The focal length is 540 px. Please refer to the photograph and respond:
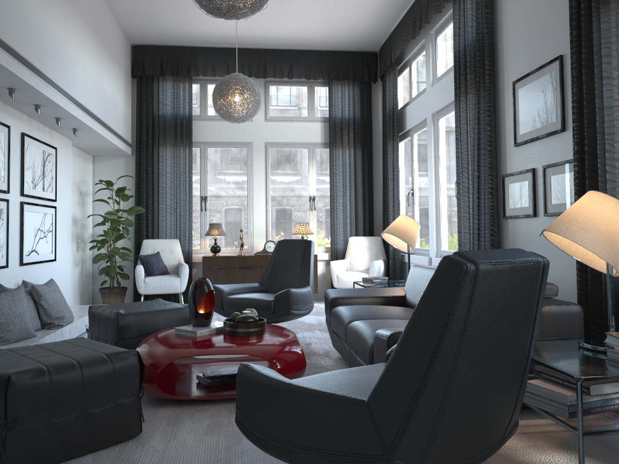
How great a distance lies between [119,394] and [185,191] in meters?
4.76

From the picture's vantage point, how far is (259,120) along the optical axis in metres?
7.09

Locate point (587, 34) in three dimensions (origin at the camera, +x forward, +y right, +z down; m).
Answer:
(2.84, 1.48, -0.94)

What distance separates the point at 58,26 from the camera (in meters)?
4.14

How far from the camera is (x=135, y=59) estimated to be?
268 inches

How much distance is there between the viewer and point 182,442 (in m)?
2.23

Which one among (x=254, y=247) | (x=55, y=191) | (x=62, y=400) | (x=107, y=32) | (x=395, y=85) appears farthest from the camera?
(x=254, y=247)

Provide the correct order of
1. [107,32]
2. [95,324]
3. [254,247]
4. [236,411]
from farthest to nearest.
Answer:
[254,247], [107,32], [95,324], [236,411]

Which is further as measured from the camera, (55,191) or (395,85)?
(395,85)

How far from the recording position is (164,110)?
22.4ft

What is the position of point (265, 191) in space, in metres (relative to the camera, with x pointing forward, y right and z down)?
(7.06, -0.59, -0.25)

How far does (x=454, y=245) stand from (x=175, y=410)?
3251 millimetres

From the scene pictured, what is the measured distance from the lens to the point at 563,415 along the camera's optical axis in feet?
5.78

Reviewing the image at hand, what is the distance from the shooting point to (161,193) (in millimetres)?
6778

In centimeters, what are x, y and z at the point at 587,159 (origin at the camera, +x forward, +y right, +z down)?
(283, 147, -27)

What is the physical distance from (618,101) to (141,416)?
2.65 metres

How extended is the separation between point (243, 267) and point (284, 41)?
2888 millimetres

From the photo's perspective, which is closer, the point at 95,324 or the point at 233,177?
the point at 95,324

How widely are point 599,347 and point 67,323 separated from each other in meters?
3.82

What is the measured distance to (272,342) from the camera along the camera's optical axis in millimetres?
2867

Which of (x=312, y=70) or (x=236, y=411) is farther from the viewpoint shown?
(x=312, y=70)

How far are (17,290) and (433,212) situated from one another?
3776mm

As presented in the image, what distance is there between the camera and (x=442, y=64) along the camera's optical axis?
5.37m
